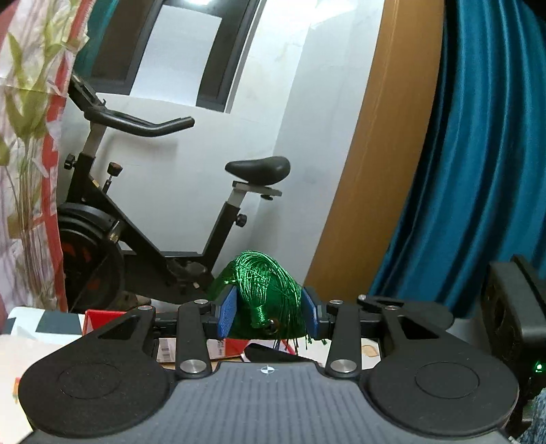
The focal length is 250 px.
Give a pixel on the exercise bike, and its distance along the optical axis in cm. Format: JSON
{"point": [132, 229], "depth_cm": 83.8}
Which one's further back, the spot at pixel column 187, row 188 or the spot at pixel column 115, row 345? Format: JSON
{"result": "spot at pixel column 187, row 188"}
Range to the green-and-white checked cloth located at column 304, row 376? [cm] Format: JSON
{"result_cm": null}
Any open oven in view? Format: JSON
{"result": false}
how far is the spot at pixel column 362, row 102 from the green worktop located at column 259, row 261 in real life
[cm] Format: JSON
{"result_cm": null}
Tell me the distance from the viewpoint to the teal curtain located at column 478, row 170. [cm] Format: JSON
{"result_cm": 64.3}
